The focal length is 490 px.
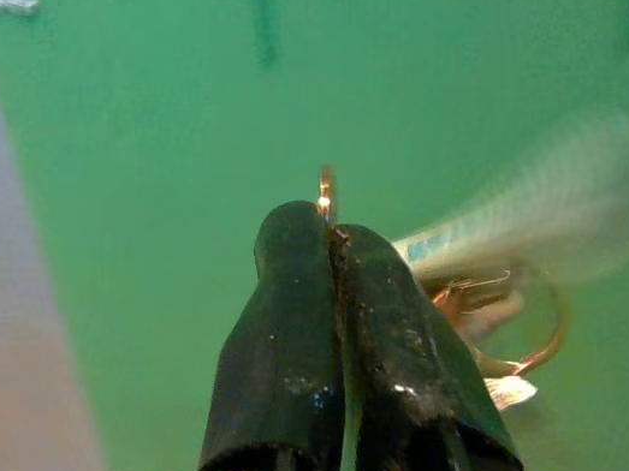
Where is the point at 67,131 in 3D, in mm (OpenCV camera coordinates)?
(-98, -41, 187)

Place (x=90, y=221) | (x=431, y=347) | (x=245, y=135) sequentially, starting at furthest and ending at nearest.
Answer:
1. (x=90, y=221)
2. (x=245, y=135)
3. (x=431, y=347)

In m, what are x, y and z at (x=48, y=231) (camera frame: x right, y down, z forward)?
(-0.120, -0.002, 0.213)

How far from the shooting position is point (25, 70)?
0.177m

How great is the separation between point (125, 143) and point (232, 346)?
144 millimetres

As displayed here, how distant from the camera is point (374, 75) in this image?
0.160 meters

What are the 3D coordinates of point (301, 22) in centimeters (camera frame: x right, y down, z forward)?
(-0.4, -6.9, 15.4)

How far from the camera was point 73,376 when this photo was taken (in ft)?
0.862

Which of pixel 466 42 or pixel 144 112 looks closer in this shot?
pixel 466 42

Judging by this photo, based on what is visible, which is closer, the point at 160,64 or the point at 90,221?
the point at 160,64

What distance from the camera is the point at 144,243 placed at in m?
0.206

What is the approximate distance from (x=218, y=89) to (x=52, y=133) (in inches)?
2.98

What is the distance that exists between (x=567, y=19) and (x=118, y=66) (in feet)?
0.485

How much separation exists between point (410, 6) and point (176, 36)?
7.8 cm

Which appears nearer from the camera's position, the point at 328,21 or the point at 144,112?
the point at 328,21

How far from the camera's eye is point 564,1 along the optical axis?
0.143 m

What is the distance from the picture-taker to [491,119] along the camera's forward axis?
0.160 meters

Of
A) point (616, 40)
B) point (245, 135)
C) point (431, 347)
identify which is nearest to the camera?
point (431, 347)

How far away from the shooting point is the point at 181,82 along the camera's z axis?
169mm

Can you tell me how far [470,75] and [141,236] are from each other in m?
0.143

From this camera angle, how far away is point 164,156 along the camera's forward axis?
18.5cm

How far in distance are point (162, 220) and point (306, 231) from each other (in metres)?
0.130

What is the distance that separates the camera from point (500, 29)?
0.490 feet
